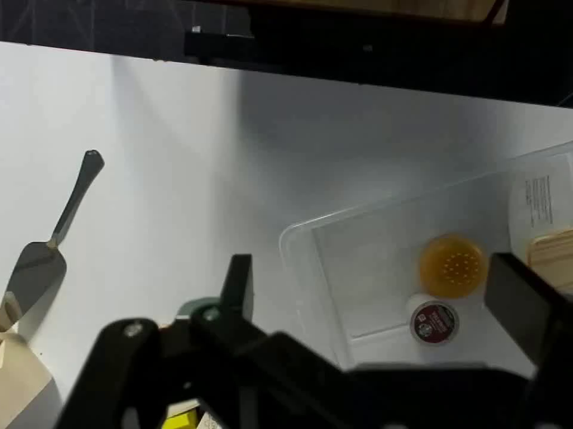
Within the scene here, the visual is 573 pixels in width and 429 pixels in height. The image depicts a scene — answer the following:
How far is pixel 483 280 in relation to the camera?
46.1 centimetres

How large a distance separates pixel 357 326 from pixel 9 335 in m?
0.394

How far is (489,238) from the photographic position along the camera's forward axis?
1.546 ft

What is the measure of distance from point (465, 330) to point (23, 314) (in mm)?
491

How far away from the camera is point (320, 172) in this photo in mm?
462

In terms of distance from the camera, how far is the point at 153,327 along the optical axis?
109 millimetres

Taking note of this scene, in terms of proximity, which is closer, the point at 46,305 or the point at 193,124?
the point at 193,124

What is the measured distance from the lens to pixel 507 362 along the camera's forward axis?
49.7 centimetres

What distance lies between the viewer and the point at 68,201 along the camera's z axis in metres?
0.475

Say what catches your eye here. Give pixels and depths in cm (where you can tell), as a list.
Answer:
- bun [453, 267]: 45.5 cm
- clear bin [316, 230]
- pod [434, 322]: 47.8 cm
- box [12, 381]: 46.8 cm

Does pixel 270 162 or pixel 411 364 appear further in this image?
pixel 411 364

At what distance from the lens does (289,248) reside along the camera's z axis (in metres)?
0.479

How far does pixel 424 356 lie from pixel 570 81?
1.029 metres

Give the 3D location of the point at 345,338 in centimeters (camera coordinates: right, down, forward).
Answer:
(6.7, 14.1, 49.8)

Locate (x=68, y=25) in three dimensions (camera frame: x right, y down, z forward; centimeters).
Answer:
(-58.4, -50.7, 118.1)

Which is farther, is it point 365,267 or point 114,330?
point 365,267

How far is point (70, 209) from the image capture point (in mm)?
477
